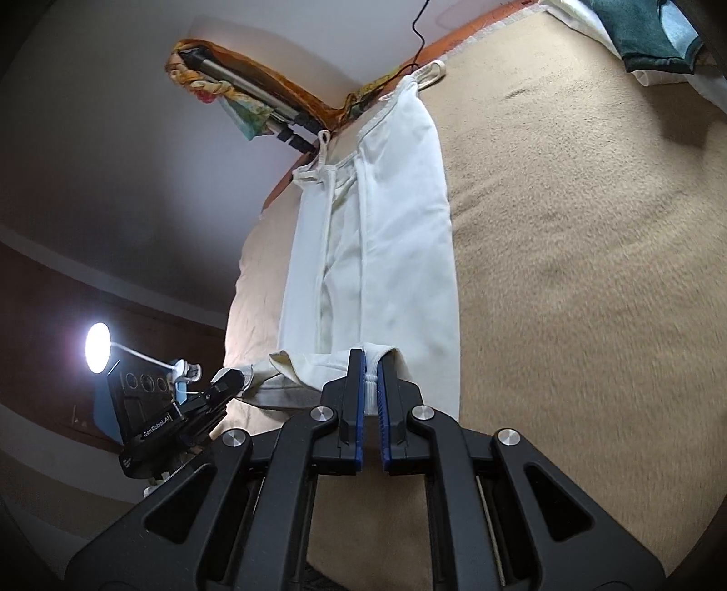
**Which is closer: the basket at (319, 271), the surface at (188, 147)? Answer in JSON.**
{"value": null}

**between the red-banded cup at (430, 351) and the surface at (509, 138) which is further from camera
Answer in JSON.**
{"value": null}

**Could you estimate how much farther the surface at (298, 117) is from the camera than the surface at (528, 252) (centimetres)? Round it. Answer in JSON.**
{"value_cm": 26}

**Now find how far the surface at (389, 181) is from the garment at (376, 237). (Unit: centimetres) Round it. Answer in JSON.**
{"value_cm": 5}

